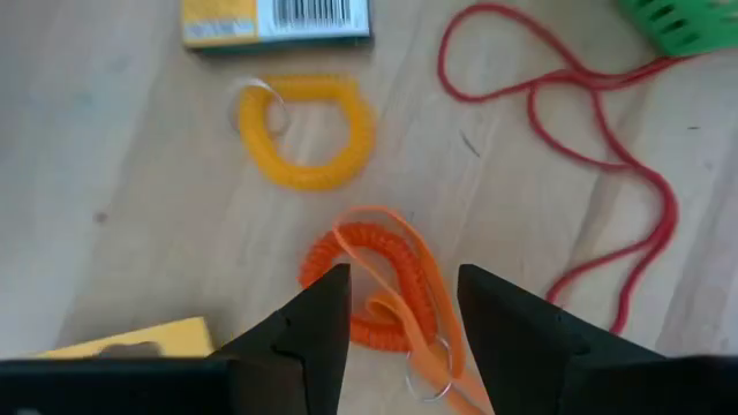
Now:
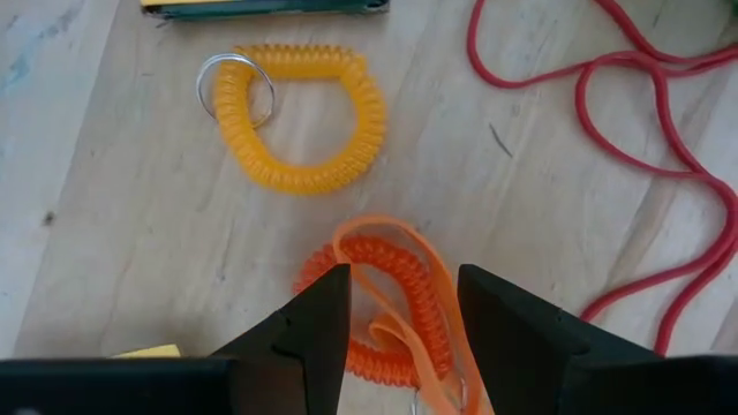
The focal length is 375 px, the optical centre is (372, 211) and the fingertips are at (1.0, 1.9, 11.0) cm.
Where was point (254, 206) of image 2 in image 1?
[269, 201]
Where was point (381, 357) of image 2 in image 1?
[377, 328]
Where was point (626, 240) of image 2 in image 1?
[583, 225]
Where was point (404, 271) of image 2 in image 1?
[396, 252]
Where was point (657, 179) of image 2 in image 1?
[603, 173]
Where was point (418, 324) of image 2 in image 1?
[408, 298]
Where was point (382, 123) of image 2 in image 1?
[371, 133]
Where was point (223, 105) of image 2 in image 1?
[244, 120]
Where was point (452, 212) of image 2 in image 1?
[434, 204]
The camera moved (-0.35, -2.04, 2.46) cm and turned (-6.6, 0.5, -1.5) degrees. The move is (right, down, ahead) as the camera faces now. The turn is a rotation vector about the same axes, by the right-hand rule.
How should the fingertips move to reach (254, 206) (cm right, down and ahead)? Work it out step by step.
In image 1: (269, 201)
Lens distortion: small
Corrected for the turn = (269, 201) rotated by (6.6, -0.5, 1.5) degrees = (265, 155)
Disparity in y = 155 - 206 = -51 px
Pixels from centre = 155 - 211 = -56 px
Depth = (focal length * move down - pixels from centre * move ahead) / disparity = (375 * (-2.04) - (-56) * 2.46) / (-51) = (-765 - (-137.76)) / (-51) = -627.24 / (-51) = 12.3 cm
Right of the camera = (x - centre x) * depth / focal length = (254 - 372) * 12.3 / 375 = -3.9 cm
Down from the camera = (y - centre y) * depth / focal length = (206 - 211) * 12.3 / 375 = -0.2 cm
Offset = (right, down, depth) - fingertips = (-3.9, -0.2, 12.3) - (1.0, 1.9, 11.0) = (-4.9, -2.1, 1.3) cm
Between the fingers? no
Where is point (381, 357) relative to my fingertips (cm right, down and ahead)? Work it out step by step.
In image 1: (377, 328)
Lens distortion: small
Corrected for the turn = (377, 328) rotated by (6.6, -0.5, 1.5) degrees = (371, 282)
Disparity in y = 282 - 357 = -75 px
Pixels from centre = 282 - 211 = 71 px
Depth = (focal length * move down - pixels from centre * move ahead) / disparity = (375 * (-2.04) - 71 * 2.46) / (-75) = (-765 - 174.66) / (-75) = -939.66 / (-75) = 12.5 cm
Right of the camera = (x - centre x) * depth / focal length = (381 - 372) * 12.5 / 375 = 0.3 cm
Down from the camera = (y - centre y) * depth / focal length = (357 - 211) * 12.5 / 375 = 4.9 cm
Offset = (right, down, depth) - fingertips = (0.3, 4.9, 12.5) - (1.0, 1.9, 11.0) = (-0.7, 3.0, 1.5) cm
Between the fingers? no
